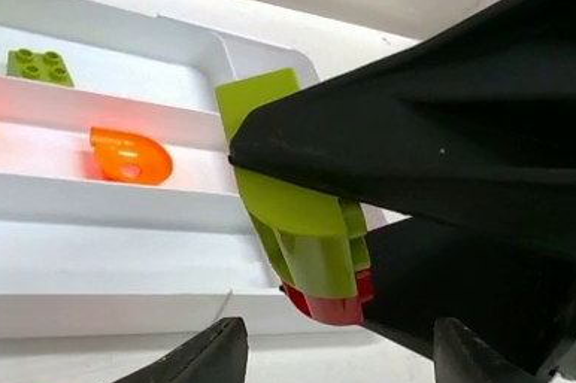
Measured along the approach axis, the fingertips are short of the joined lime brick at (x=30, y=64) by 24.7cm.
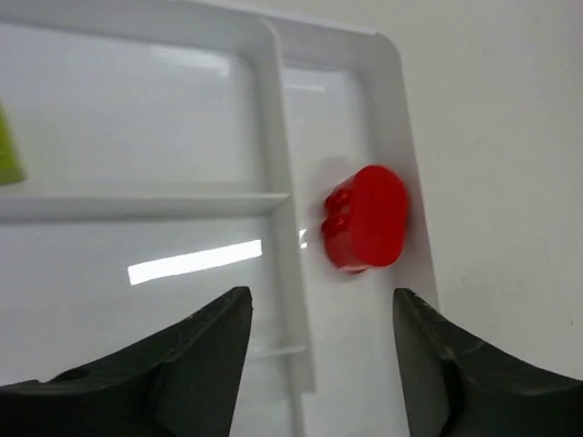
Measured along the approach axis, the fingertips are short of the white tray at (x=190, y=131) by 12.4cm.
